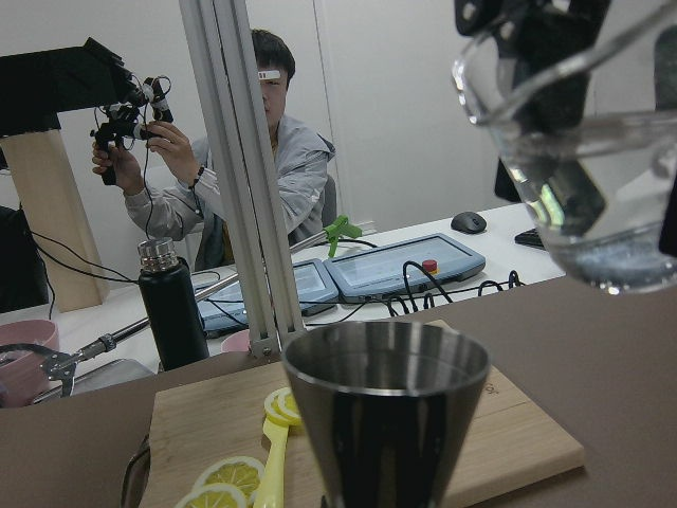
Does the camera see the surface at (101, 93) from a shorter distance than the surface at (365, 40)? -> yes
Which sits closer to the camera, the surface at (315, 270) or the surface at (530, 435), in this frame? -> the surface at (530, 435)
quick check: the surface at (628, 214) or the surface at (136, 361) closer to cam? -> the surface at (628, 214)
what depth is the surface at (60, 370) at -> 69.3 centimetres
